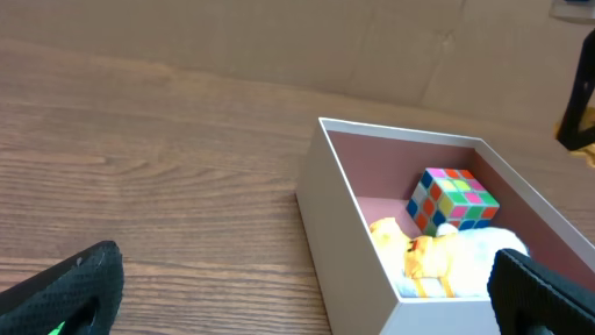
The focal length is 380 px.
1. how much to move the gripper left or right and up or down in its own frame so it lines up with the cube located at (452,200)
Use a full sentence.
Aligning the claw with the cube located at (452,200) in the gripper frame takes 136 mm right and 146 mm down.
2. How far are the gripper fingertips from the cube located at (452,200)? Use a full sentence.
The straight-line distance between the gripper tips and the cube located at (452,200) is 296 mm.
